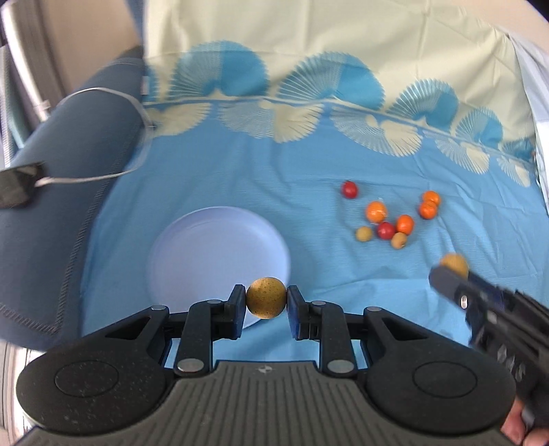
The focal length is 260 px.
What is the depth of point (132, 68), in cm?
48.1
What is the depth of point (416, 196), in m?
0.465
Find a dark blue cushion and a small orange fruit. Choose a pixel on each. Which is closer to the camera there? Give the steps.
Dark blue cushion: at (90, 137), depth ≈ 35.5 cm
Small orange fruit: at (376, 211), depth ≈ 40.6 cm
Comparison: 35.5 < 40.6
Answer: dark blue cushion
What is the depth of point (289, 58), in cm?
51.2
